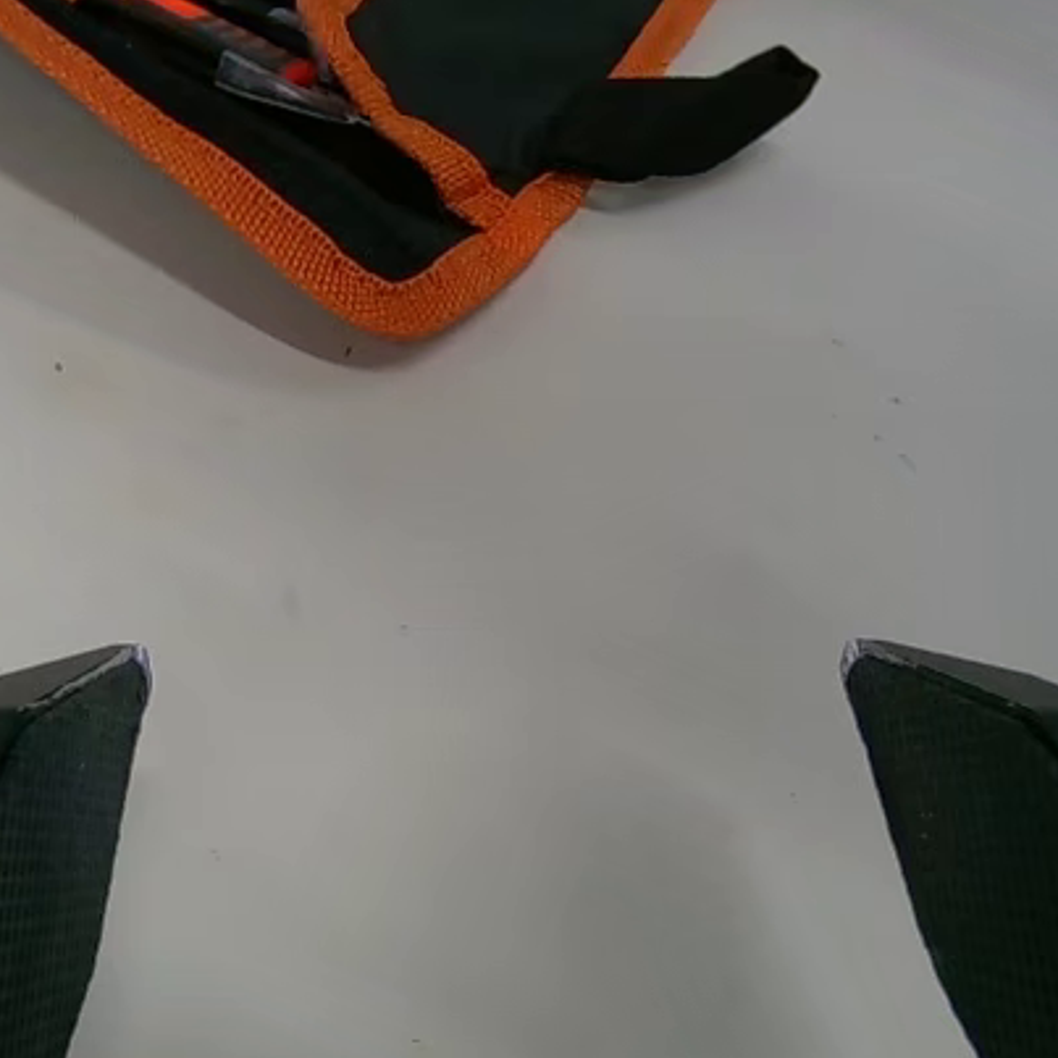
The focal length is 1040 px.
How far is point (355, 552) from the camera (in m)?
0.148
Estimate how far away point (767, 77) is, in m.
0.183
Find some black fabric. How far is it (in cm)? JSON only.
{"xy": [479, 38], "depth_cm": 19.5}
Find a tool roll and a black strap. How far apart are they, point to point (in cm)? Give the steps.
Tool roll: pixel (392, 116), depth ≈ 17.6 cm
Black strap: pixel (626, 129), depth ≈ 18.1 cm
Offset in the image plane ≈ 4.1 cm
Depth offset = 18.1 - 17.6 = 0.5 cm
Total distance = √(offset in the image plane² + depth offset²) = √(4.1² + 0.5²) = 4.1 cm
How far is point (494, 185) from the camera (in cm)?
17.5
